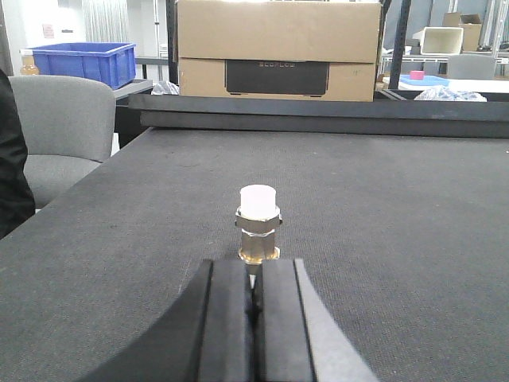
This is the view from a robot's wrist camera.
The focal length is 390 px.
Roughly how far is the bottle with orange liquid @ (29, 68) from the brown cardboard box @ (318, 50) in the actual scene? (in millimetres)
1041
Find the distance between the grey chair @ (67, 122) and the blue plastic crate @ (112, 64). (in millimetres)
415
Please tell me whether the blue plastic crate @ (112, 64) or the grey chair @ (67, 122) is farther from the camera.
blue plastic crate
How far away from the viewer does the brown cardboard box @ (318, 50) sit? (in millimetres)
883
